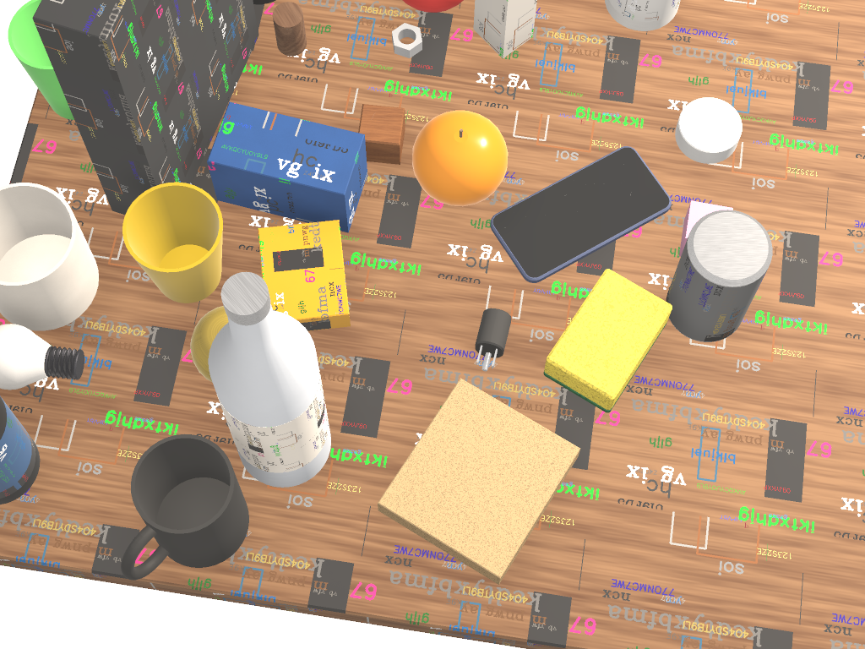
Question: From this vantage point, how far off is the sponge located at (607, 340)? In m, please. Round it.
Answer: 1.2

Question: How far does the cylinder located at (290, 29) sit from the sponge located at (607, 340)? In m, please. Round it.
Answer: 0.4

Question: Depth to the mug located at (186, 499), please. In m, please. Round it.
Answer: 1.2

Question: So how far away from us is the cylinder located at (290, 29) in this picture? In m, please. Round it.
Answer: 1.3

Question: What is the depth value of the surface at (464, 511)? In m, please. Round it.
Answer: 1.2

